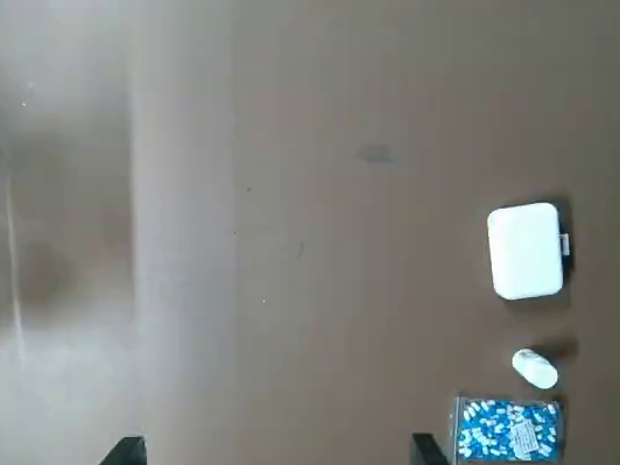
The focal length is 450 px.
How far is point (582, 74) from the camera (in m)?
0.52
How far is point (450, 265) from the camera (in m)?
0.56
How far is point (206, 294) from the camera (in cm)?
57.9
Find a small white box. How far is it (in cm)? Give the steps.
Location: (523, 232)
Edges: (521, 205), (530, 297)
Apparent size = sqrt((530 - 521)^2 + (297 - 205)^2) = 92 px
Actual size: about 10.7 cm
Depth = focal length * actual size / apparent size = 450 * 10.7 / 92 = 52.3 cm
